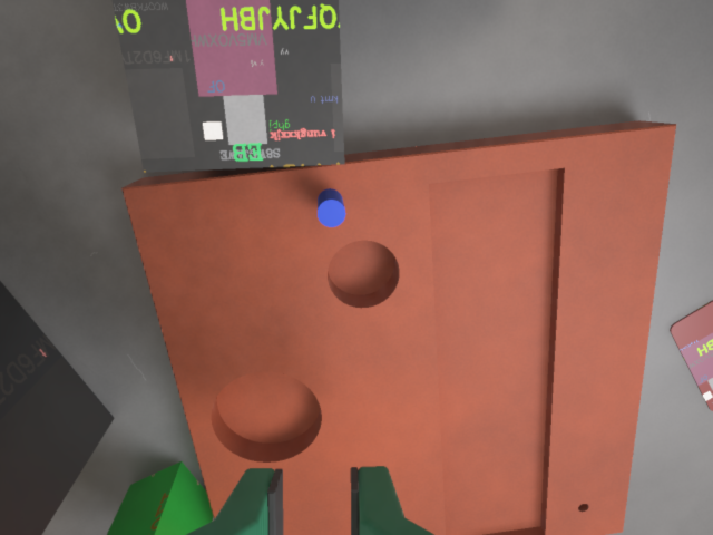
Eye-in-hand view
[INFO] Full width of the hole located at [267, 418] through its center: 4.0 centimetres
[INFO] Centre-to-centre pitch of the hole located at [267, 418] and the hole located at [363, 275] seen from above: 6.5 centimetres
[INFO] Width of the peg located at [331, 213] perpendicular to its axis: 0.8 centimetres
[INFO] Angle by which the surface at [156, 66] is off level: 0 degrees
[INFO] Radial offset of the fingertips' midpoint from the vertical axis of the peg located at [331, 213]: 8.0 centimetres
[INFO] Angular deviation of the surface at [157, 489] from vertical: 0 degrees
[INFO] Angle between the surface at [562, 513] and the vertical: 90 degrees
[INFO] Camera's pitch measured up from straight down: 21 degrees
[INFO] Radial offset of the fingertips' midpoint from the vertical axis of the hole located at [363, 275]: 5.8 centimetres
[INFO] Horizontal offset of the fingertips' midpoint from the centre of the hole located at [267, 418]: 1.8 centimetres
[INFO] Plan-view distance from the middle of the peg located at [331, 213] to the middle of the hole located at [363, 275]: 2.7 centimetres
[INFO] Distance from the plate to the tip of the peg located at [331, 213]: 1.6 centimetres
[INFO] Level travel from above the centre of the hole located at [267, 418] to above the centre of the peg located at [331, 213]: 8.3 centimetres
